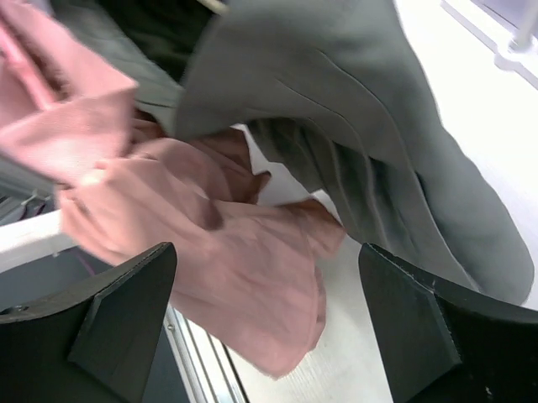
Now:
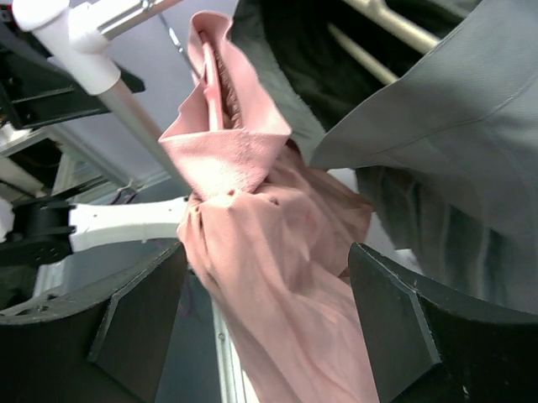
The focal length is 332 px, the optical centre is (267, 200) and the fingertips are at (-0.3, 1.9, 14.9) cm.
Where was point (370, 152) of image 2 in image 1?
[234, 108]
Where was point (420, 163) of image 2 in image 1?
[287, 108]
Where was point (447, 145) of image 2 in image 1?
[300, 83]
